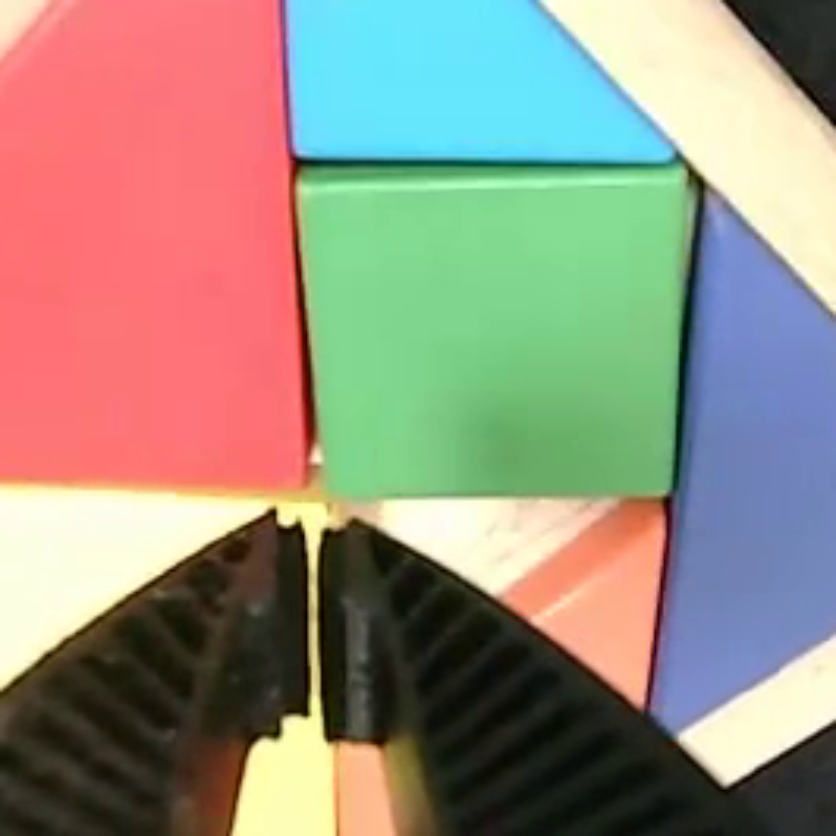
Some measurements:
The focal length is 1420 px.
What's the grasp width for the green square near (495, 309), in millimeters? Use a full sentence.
The estimated width of the green square near (495, 309) is 37 mm.
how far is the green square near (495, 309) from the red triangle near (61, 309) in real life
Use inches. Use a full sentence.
The actual distance between the red triangle near (61, 309) and the green square near (495, 309) is close to 1.7 in.
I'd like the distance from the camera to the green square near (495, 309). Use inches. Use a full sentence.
From the lens, the green square near (495, 309) is about 5.5 in away.
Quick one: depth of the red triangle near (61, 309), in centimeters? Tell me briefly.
The depth of the red triangle near (61, 309) is 14.3 cm.
